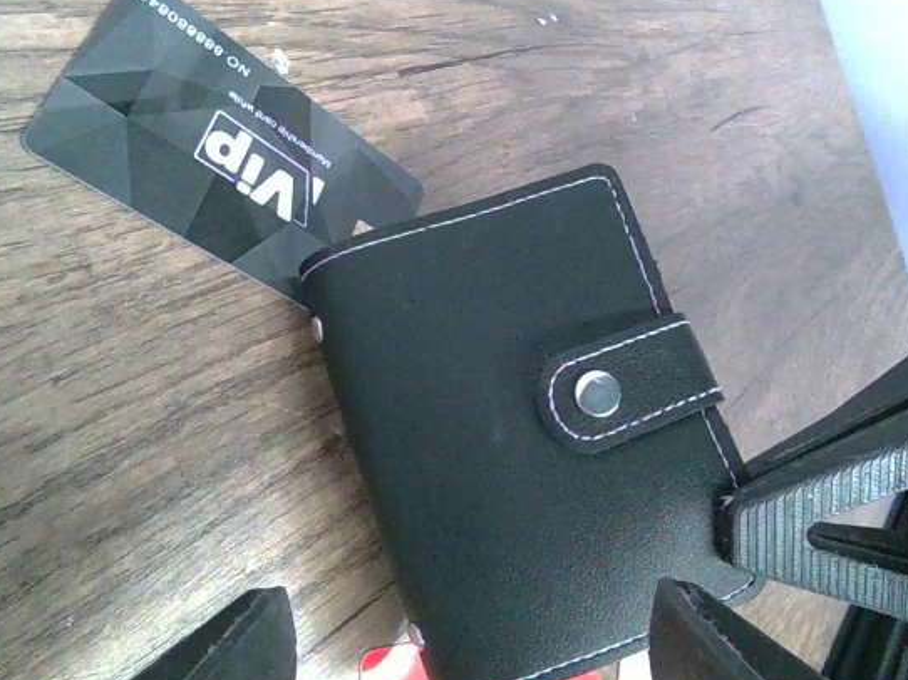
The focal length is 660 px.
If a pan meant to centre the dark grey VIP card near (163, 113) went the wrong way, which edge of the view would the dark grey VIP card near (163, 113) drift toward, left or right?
Left.

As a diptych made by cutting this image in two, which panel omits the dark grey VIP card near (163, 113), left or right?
Right.

